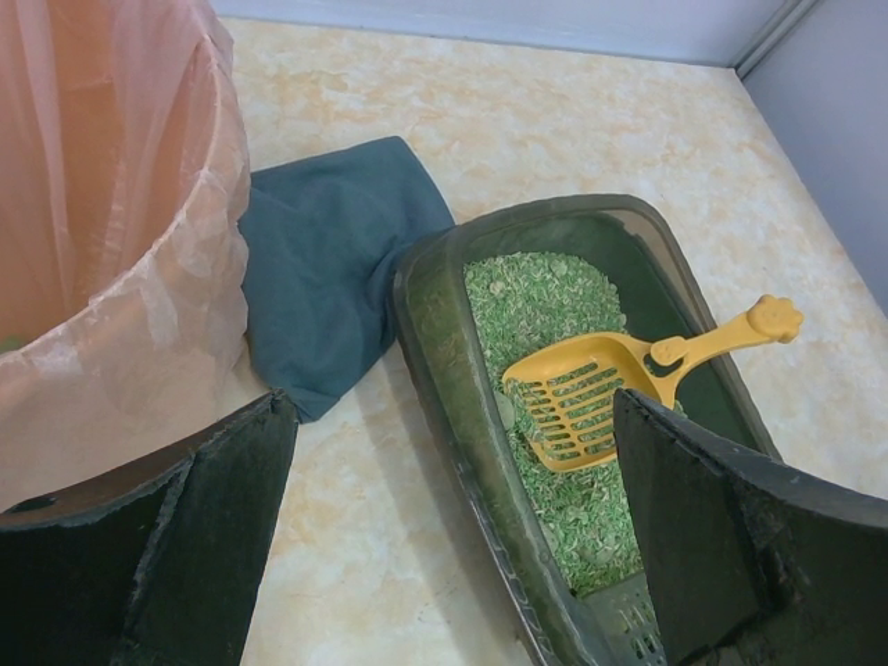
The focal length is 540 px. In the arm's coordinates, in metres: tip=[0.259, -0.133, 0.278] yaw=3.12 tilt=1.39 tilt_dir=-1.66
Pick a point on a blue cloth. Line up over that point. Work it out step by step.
Blue cloth: at (328, 222)
Spot straight below the gripper: (336, 540)
Error right in the picture ≈ -0.037 m
Error up in the picture ≈ 0.225 m
Picture right, in the arm's axes = (cos(yaw), sin(yaw)) = (cos(3.12), sin(3.12)) = (-1.000, 0.022)
Picture up, in the arm's axes = (-sin(yaw), cos(yaw)) = (-0.022, -1.000)
Move = error right × picture right + error up × picture up = -0.037 × (-1.000, 0.022) + 0.225 × (-0.022, -1.000) = (0.032, -0.226) m
New position = tip + move = (0.259, -0.133) + (0.032, -0.226) = (0.291, -0.359) m
Length of the move = √(0.032² + (-0.226)²) = 0.228 m
Already lined up (within 0.02 m)? 0.228 ≥ 0.02, so no
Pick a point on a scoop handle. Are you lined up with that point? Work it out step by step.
Scoop handle: at (772, 319)
Spot straight below the gripper: (336, 540)
Error right in the picture ≈ 0.305 m
Error up in the picture ≈ 0.160 m
Picture right, in the arm's axes = (cos(yaw), sin(yaw)) = (cos(3.12), sin(3.12)) = (-1.000, 0.022)
Picture up, in the arm's axes = (-sin(yaw), cos(yaw)) = (-0.022, -1.000)
Move = error right × picture right + error up × picture up = 0.305 × (-1.000, 0.022) + 0.160 × (-0.022, -1.000) = (-0.309, -0.153) m
New position = tip + move = (0.259, -0.133) + (-0.309, -0.153) = (-0.050, -0.286) m
Length of the move = √((-0.309)² + (-0.153)²) = 0.345 m
Lined up (within 0.02 m)? 0.345 ≥ 0.02, so no
